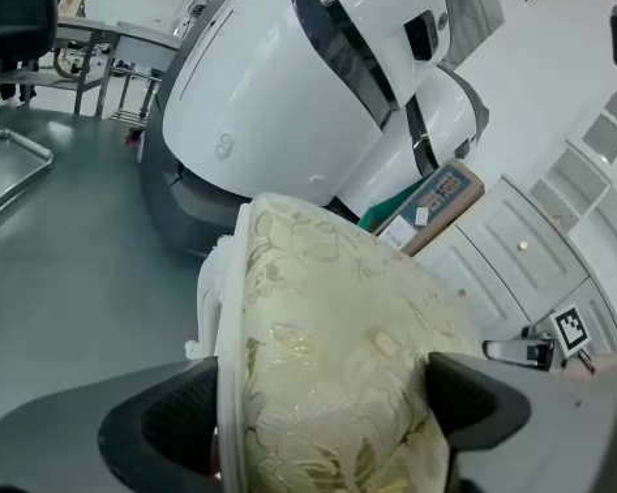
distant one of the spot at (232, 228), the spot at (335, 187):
The spot at (335, 187).
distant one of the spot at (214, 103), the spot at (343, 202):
The spot at (343, 202).
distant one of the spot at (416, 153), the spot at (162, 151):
The spot at (416, 153).
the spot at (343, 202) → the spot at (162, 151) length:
71.3 cm.
